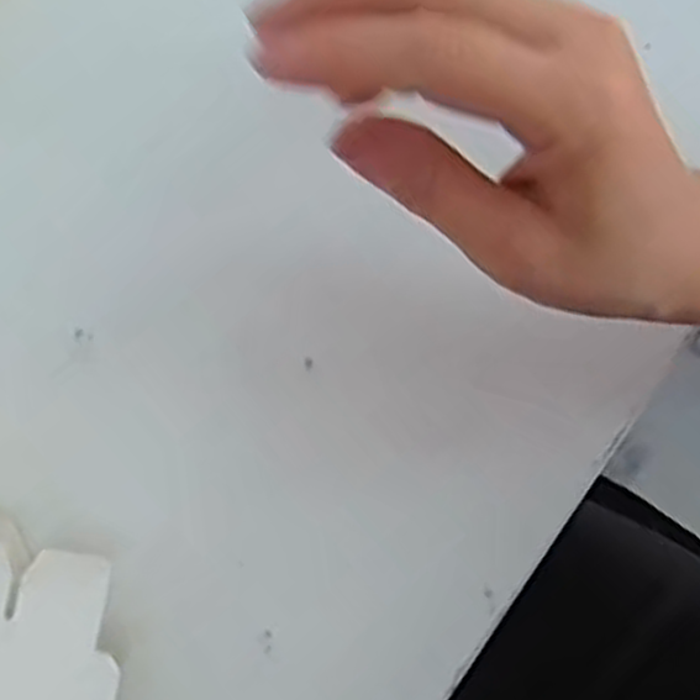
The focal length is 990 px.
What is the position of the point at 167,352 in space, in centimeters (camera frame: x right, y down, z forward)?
(-6.8, 0.1, 37.0)

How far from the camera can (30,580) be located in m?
0.33

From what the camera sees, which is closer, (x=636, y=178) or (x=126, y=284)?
(x=636, y=178)

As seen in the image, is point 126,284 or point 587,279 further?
point 126,284

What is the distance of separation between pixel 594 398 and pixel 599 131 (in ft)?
0.54

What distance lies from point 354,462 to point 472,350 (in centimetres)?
6.3

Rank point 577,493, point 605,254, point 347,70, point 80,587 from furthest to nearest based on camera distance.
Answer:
point 577,493, point 80,587, point 605,254, point 347,70

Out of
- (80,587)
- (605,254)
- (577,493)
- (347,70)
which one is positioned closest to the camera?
(347,70)

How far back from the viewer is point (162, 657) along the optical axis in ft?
1.10

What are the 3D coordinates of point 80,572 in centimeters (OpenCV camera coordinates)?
(-8.8, 7.3, 32.9)

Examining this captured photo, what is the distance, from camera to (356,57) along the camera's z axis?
223mm

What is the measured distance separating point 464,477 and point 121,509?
4.84 inches

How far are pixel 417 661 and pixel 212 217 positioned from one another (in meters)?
0.18

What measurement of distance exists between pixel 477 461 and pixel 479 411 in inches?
0.74

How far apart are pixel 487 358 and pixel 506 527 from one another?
6.4 centimetres

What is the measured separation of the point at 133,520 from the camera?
1.134 feet

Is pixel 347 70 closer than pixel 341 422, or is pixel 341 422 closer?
pixel 347 70

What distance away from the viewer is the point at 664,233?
10.15 inches

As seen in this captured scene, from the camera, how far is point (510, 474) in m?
0.36

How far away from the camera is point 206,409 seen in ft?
1.20

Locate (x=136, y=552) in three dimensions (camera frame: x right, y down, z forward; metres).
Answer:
(-0.073, 0.069, 0.342)

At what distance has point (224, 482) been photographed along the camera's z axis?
355mm

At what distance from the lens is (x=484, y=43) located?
22.1 cm
